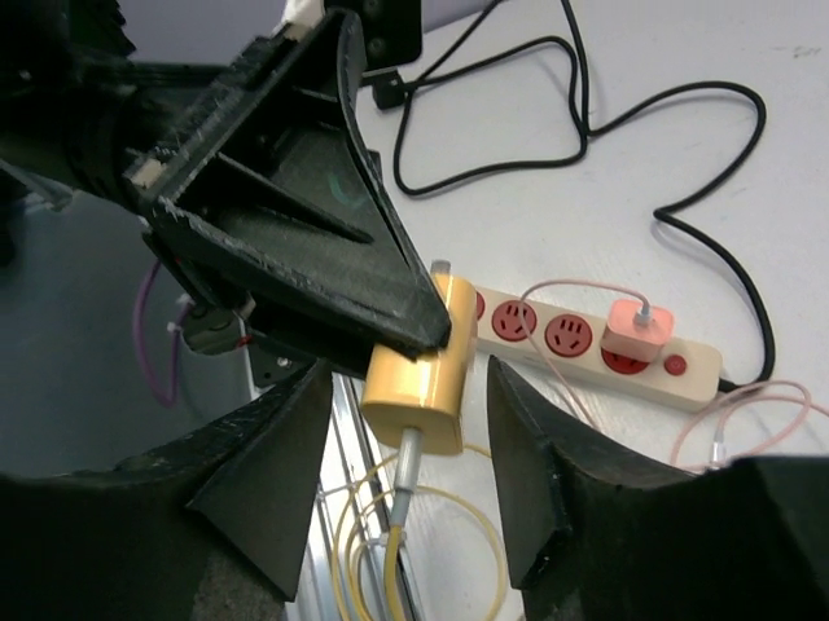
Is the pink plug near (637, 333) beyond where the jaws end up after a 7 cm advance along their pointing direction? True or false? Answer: true
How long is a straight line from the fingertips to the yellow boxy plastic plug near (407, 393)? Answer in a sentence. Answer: Measured from the fingertips, the yellow boxy plastic plug near (407, 393) is 1.9 cm away.
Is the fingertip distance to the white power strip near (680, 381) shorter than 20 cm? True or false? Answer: false
